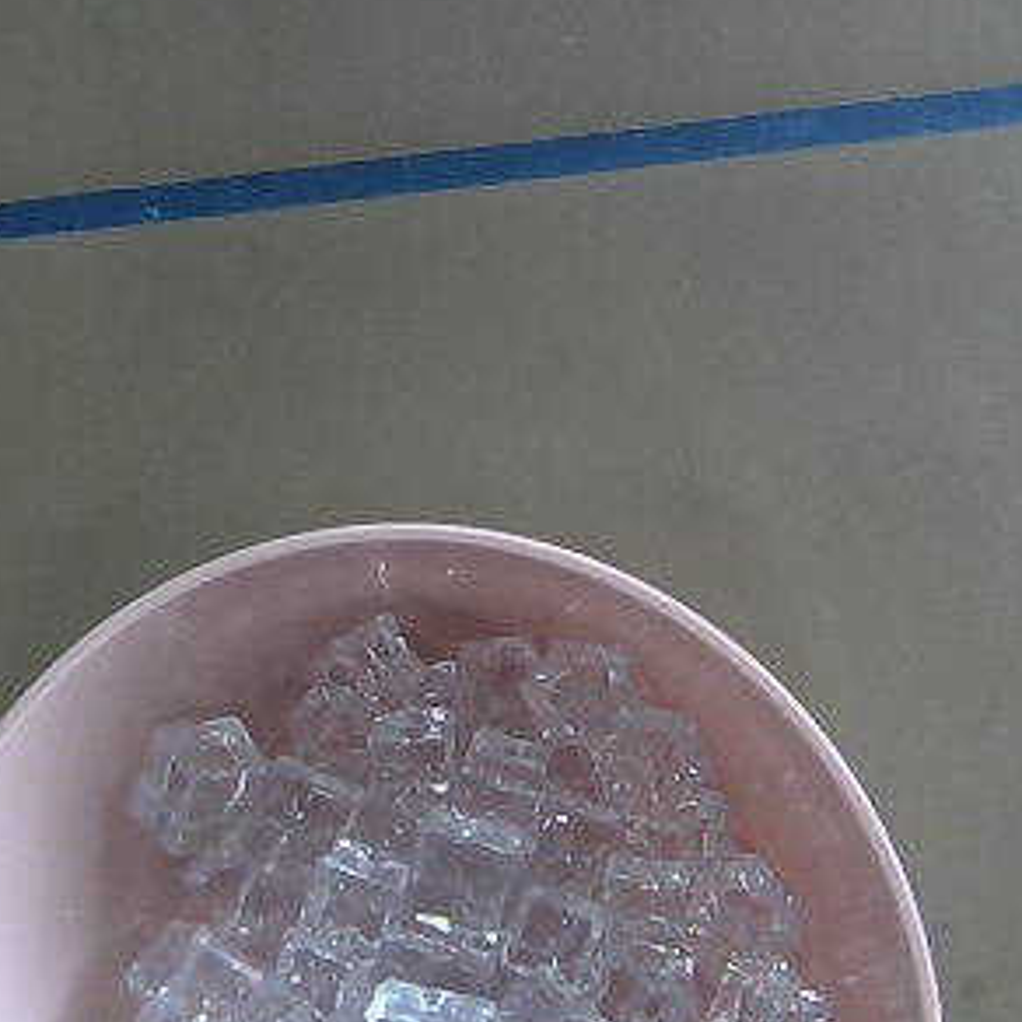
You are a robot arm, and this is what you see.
The real-world width of the ice at 201,768 is close to 0.031 meters.
